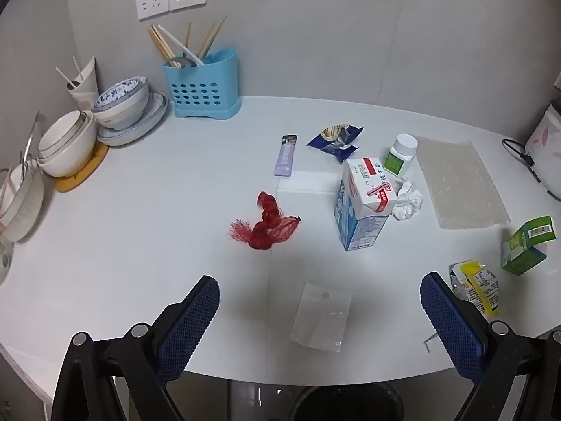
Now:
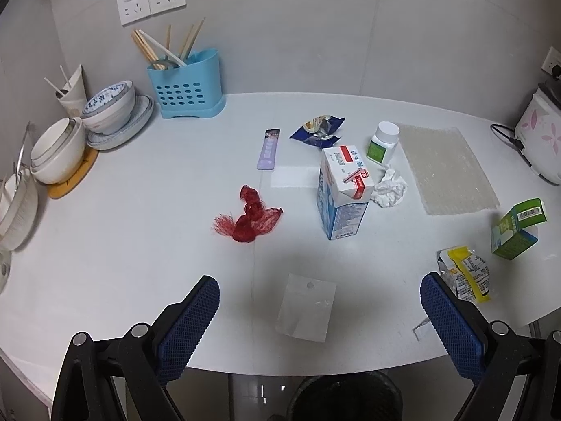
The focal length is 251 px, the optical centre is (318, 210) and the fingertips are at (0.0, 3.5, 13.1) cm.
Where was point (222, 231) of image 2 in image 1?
[238, 237]
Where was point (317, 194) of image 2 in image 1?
[336, 203]
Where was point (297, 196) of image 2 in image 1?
[313, 204]
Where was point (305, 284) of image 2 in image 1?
[321, 294]
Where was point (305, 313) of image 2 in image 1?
[321, 323]
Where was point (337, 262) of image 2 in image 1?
[353, 272]
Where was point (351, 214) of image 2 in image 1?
[371, 227]
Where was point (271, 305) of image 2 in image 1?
[287, 314]
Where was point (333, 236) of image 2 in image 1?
[350, 247]
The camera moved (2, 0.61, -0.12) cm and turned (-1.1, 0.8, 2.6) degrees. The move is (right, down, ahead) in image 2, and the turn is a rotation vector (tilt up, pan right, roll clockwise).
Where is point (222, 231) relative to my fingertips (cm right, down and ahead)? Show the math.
Match in image 1: (238, 237)
Lens distortion: too large to triangulate
Depth ≈ 31.3 cm
Right of the camera ≈ -12.7 cm
Down from the camera ≈ 2.8 cm
From the fingertips = (right, down, depth) − fingertips = (-12.7, 2.8, 31.3) − (0.0, 3.5, 13.1) = (-12.7, -0.7, 18.2) cm
Between the fingers? no
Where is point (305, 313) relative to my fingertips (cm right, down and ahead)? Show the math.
Match in image 1: (321, 323)
Lens distortion: too large to triangulate
Depth ≈ 28.1 cm
Right of the camera ≈ -1.5 cm
Down from the camera ≈ 12.3 cm
From the fingertips = (right, down, depth) − fingertips = (-1.5, 12.3, 28.1) − (0.0, 3.5, 13.1) = (-1.5, 8.8, 15.0) cm
Between the fingers? no
